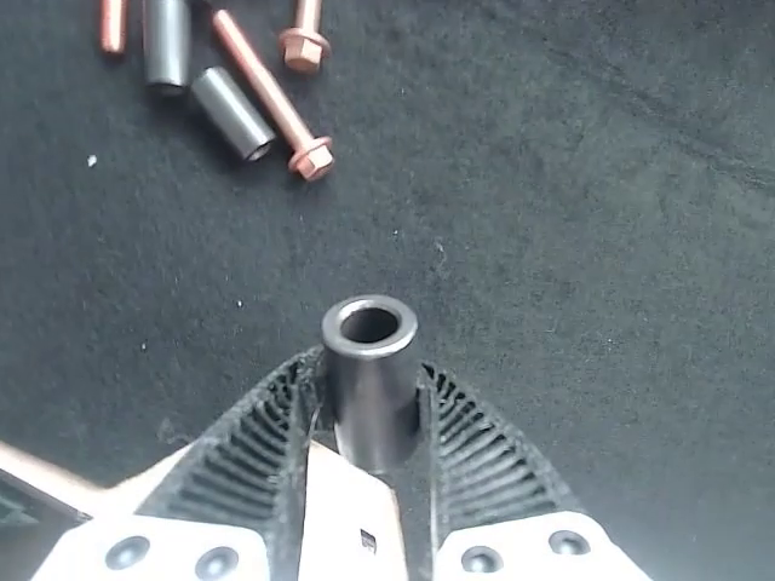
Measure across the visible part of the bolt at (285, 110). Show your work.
Real size ≈ 7.2 cm
Edge pixels: (238, 24), (321, 176)
Size in the image = √((321 - 238)² + (176 - 24)²) = 173 px
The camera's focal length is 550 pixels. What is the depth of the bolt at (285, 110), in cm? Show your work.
Distance = focal length · real size / size in the image = 550 · 7.2 / 173 = 22.9 cm
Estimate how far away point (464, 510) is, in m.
0.09
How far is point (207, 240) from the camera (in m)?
0.23
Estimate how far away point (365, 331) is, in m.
0.12
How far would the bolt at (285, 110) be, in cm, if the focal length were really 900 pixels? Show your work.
Distance = focal length · real size / size in the image = 900 · 7.2 / 173 = 37.5 cm
